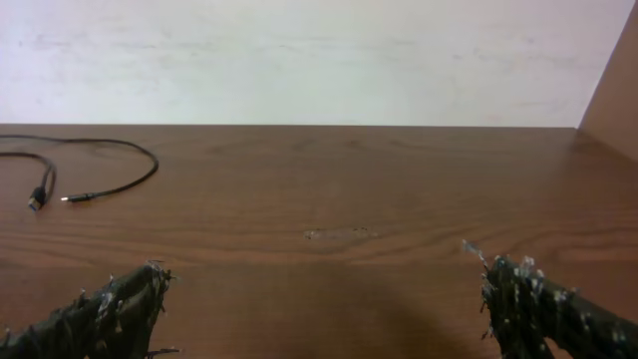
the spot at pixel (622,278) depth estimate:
313 mm
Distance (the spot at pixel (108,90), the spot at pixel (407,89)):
528 mm
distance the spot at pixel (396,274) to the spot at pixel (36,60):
655 mm
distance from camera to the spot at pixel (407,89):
579 mm
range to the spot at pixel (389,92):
580 mm
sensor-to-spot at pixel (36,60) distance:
534 mm
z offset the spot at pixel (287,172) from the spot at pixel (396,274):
156 mm
